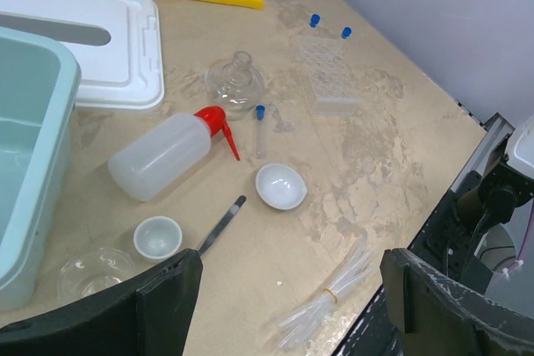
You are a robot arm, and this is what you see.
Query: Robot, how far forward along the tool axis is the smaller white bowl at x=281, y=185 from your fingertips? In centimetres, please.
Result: 25.1 centimetres
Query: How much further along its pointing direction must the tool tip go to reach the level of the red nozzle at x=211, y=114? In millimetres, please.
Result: 297 millimetres
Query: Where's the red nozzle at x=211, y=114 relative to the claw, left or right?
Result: left
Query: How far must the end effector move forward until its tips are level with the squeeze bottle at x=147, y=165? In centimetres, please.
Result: 20.1 centimetres
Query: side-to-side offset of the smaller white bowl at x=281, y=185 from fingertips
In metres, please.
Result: left 0.037 metres
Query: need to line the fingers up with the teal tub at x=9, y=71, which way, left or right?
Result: left
